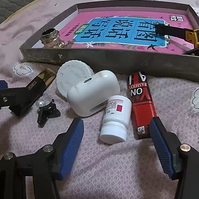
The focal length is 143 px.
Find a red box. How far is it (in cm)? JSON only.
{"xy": [142, 104], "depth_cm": 14.6}
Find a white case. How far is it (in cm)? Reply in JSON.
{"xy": [93, 95], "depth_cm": 14.4}
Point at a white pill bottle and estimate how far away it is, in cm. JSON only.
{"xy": [116, 118], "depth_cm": 13.1}
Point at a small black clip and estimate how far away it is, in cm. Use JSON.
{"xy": [48, 110], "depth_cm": 15.1}
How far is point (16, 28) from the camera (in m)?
0.360
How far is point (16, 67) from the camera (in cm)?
19.2
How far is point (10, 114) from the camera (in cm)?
15.1
